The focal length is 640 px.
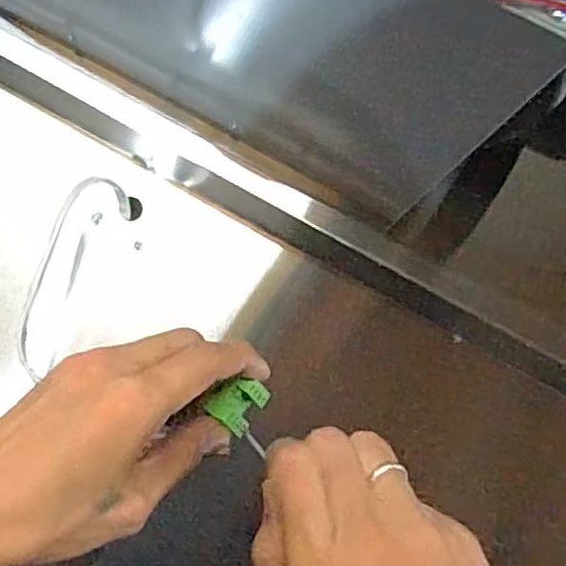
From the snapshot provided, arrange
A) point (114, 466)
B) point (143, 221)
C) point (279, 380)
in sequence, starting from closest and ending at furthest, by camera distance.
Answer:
point (114, 466) → point (143, 221) → point (279, 380)

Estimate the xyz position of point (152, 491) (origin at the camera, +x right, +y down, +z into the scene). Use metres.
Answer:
(-0.059, 0.092, 0.291)

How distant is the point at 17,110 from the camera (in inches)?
18.89

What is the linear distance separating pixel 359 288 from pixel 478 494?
0.649 ft

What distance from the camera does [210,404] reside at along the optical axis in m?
0.333

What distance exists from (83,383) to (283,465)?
0.301ft

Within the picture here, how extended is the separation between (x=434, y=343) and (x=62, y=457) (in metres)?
0.388

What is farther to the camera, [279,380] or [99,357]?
[279,380]

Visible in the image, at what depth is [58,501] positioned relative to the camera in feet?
0.835

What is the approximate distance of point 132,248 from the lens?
49.1cm

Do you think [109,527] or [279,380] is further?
[279,380]

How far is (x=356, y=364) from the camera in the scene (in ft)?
1.900

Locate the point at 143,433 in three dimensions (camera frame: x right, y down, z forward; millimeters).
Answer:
(-60, 63, 272)

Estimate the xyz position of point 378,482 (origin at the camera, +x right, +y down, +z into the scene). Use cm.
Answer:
(4.0, 8.6, 29.9)

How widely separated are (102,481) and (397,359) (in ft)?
1.172

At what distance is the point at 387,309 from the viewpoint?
1.872 ft

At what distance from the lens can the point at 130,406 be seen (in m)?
0.266

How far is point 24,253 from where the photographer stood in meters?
0.487

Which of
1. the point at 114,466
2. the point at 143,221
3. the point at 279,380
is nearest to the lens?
the point at 114,466

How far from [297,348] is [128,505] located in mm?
300

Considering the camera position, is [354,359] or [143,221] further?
[354,359]

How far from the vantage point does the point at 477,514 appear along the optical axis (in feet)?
1.934

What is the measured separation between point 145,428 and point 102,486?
0.029 m
